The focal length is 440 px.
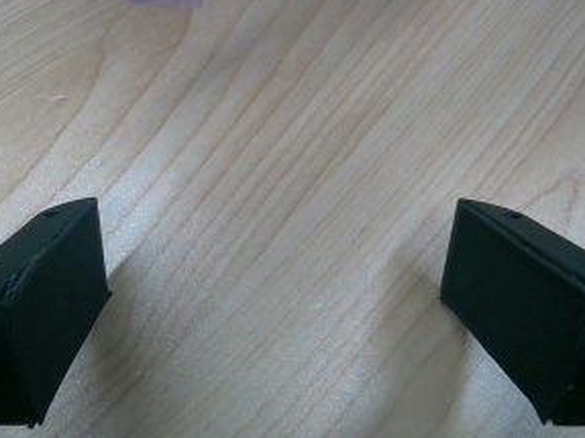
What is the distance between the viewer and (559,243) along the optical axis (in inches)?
2.83

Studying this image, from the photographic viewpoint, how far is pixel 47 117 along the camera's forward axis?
11.6 cm

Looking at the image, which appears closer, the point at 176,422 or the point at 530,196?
the point at 176,422

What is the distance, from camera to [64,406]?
0.282ft

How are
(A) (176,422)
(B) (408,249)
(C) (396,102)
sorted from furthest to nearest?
1. (C) (396,102)
2. (B) (408,249)
3. (A) (176,422)

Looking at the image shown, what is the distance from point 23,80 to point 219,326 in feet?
0.305

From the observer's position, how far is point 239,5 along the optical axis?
0.143 meters

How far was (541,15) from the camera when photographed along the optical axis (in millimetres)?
154

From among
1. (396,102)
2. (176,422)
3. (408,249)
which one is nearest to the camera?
(176,422)

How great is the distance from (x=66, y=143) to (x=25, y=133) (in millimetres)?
12

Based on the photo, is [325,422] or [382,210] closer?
[325,422]

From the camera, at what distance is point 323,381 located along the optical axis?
0.309 ft

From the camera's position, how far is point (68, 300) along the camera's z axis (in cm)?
7.3

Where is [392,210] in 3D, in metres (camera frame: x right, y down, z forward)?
(0.025, -0.002, 0.115)

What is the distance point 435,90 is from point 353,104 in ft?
0.083

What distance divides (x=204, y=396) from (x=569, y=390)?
0.063m

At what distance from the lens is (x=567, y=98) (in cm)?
13.8

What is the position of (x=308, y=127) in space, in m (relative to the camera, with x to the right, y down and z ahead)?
(0.004, -0.025, 0.124)

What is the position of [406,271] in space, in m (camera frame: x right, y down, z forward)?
(0.026, 0.012, 0.108)

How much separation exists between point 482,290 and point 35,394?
2.95 inches

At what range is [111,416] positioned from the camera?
0.282ft

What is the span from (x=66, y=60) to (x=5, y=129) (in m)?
0.029

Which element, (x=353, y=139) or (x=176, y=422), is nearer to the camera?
(x=176, y=422)
